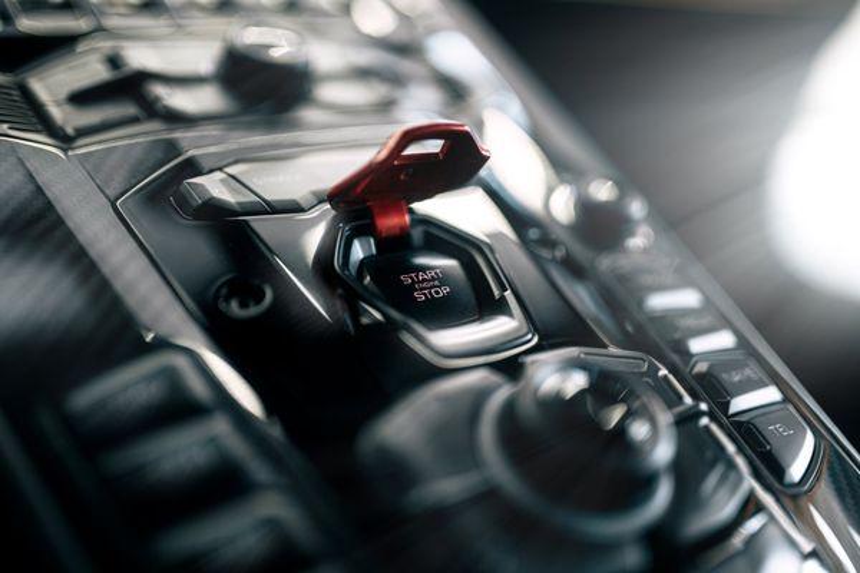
Query: For my lab report, what is the width of the black knob at (584, 450) (centimetres)? Round it. Say it as you would aloud.
Result: Five centimetres
Query: What distance is there between the button housing at (423, 287) and the button row at (718, 364) (centimetres)? Round it. Say it as you would aloud.
Result: Ten centimetres
